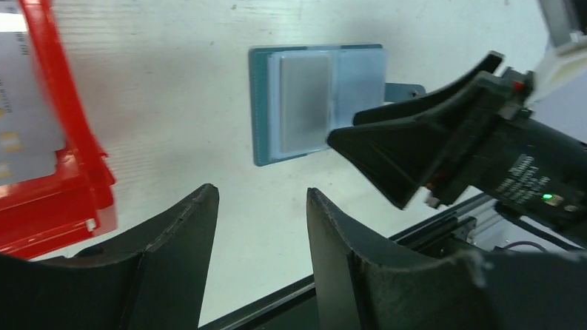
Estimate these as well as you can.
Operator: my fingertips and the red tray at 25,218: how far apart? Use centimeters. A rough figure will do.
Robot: approximately 15 cm
